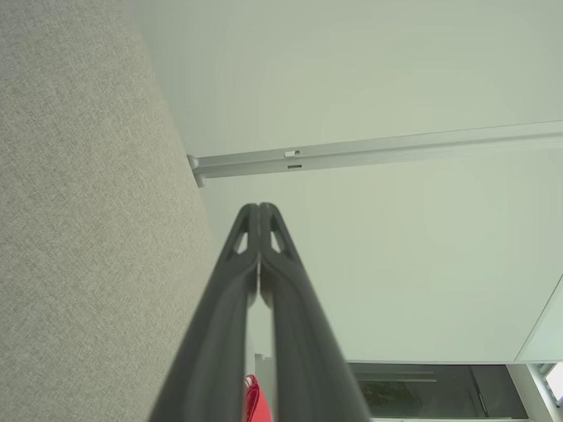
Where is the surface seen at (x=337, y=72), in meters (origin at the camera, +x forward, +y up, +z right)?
(0.579, 0.256, 0.104)

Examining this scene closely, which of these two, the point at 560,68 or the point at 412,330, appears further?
the point at 412,330

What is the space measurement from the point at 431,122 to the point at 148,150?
531 mm

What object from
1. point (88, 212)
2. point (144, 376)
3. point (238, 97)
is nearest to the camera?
point (88, 212)

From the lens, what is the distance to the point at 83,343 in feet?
0.692

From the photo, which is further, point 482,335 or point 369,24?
point 482,335

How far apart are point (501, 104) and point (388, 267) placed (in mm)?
465

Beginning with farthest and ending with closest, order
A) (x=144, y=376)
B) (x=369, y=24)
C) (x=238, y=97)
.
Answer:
(x=238, y=97) > (x=369, y=24) > (x=144, y=376)

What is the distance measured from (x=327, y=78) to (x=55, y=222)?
0.529 metres

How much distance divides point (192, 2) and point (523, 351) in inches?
51.09

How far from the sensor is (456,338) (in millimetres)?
1018

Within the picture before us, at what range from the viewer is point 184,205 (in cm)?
40.8

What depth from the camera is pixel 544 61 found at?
1.729 ft

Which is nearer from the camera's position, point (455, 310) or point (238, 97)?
point (238, 97)

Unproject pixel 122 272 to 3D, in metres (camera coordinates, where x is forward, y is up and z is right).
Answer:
(0.259, -0.054, -0.136)

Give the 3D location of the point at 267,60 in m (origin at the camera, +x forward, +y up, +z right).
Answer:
(0.586, 0.287, -0.026)

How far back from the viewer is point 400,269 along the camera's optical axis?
877 mm

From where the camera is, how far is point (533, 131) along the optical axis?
60.8 centimetres

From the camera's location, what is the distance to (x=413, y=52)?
540 millimetres

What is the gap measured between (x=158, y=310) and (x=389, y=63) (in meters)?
0.537

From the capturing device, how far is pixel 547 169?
66.6 cm

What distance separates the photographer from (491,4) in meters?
0.482

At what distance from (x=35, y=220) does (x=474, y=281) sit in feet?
3.164
